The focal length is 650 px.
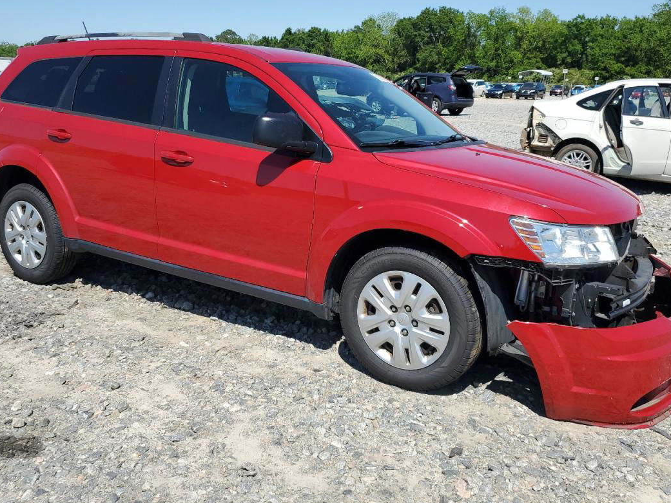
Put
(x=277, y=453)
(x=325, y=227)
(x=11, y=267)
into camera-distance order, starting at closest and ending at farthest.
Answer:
(x=277, y=453)
(x=325, y=227)
(x=11, y=267)

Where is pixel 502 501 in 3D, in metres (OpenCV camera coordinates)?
(0.73, 1.09, 2.88)

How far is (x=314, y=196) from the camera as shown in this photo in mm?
3759

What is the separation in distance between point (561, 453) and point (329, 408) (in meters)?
1.20

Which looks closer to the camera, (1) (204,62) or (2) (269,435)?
(2) (269,435)

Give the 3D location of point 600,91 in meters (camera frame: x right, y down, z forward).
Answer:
(4.10, -2.49, 10.06)

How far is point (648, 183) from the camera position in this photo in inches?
437

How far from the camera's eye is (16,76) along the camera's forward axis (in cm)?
522

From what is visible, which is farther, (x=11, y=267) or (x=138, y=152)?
(x=11, y=267)

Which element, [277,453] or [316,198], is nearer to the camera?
[277,453]

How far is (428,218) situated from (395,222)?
0.19m

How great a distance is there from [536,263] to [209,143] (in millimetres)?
2149

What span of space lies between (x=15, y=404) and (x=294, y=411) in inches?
58.6

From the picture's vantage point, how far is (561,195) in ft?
11.2

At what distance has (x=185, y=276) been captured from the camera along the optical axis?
442 cm

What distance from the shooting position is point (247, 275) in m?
4.12

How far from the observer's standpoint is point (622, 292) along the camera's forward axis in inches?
133

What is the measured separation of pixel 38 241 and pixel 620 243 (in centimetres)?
418

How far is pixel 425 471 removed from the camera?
306 centimetres

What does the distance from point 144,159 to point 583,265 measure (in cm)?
283

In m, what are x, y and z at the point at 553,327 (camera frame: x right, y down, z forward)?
(1.08, 0.38, 3.26)

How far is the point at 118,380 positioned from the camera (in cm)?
380

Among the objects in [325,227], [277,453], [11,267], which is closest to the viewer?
[277,453]
